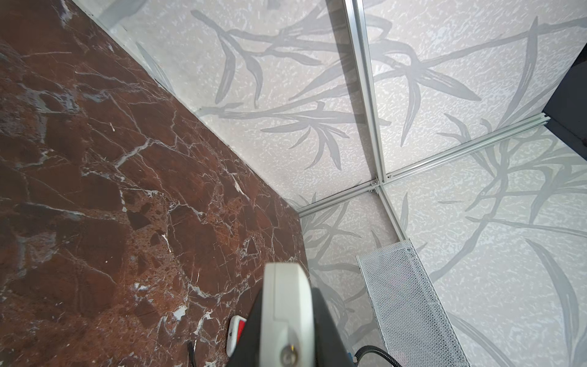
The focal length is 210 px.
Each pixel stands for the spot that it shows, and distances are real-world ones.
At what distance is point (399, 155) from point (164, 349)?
805 millimetres

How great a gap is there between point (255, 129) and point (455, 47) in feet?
1.727

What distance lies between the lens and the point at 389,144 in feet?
2.334

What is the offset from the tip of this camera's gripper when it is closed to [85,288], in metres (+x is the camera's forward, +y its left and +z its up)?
(0.112, 0.207, -0.048)

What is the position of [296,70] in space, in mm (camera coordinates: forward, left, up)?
(479, -9, 243)

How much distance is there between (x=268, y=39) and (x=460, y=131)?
711 mm

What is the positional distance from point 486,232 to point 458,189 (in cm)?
15.1

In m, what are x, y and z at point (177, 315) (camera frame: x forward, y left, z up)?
(0.279, 0.157, -0.168)

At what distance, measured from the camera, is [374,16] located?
415 mm

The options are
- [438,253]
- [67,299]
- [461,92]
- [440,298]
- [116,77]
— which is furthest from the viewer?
[438,253]

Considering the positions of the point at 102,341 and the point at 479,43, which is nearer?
the point at 102,341

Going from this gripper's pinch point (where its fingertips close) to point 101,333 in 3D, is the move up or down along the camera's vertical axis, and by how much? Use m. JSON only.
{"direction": "down", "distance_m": 0.089}

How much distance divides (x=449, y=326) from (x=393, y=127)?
21.21 inches

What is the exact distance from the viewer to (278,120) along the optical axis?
575 millimetres

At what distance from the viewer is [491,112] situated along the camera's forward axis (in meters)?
0.676

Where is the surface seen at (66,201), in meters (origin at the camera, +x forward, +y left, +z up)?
(0.215, 0.237, -0.018)

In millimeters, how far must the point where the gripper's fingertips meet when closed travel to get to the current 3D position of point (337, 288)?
774

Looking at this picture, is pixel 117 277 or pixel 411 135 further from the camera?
pixel 411 135

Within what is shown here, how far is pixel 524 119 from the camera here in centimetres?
72.6

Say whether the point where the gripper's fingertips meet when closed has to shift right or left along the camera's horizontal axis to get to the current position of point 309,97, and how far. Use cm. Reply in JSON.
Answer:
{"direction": "right", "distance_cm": 4.5}

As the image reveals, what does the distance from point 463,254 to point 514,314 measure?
16.4 cm

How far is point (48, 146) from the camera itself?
21.8 cm

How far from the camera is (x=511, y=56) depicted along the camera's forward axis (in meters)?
0.531

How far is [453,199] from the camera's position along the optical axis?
73.2cm

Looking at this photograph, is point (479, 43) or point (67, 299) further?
point (479, 43)

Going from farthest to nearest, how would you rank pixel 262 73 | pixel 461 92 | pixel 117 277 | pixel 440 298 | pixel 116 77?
pixel 440 298, pixel 461 92, pixel 262 73, pixel 116 77, pixel 117 277

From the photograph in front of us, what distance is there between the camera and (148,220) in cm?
28.9
